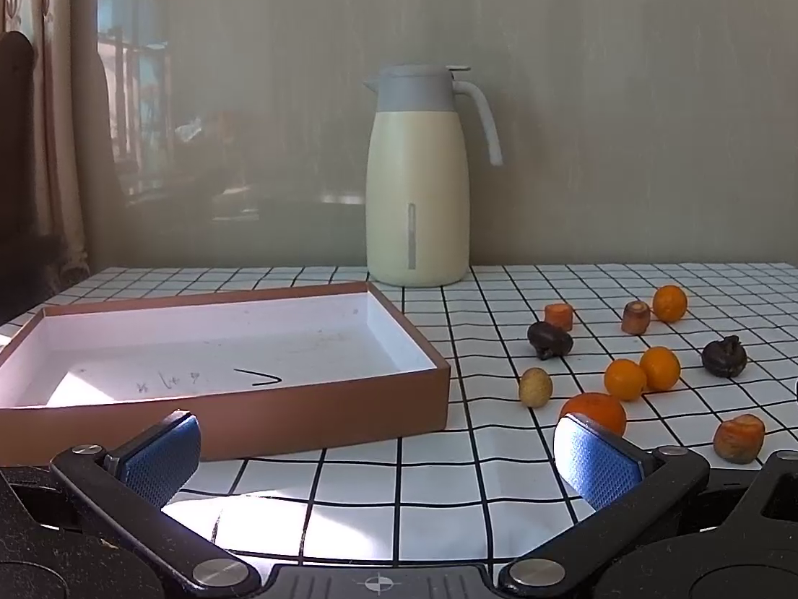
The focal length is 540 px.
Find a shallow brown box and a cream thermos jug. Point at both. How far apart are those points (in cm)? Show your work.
Shallow brown box: pixel (293, 369), depth ≈ 44.0 cm
Cream thermos jug: pixel (417, 164), depth ≈ 62.8 cm
Gap in the image plane ≈ 24.2 cm
Depth gap = 62.8 - 44.0 = 18.8 cm
Straight-line distance = √(gap in the image plane² + depth gap²) = √(24.2² + 18.8²) = 30.6 cm
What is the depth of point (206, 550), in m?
0.065
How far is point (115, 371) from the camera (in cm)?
42.5
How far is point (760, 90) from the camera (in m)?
0.688
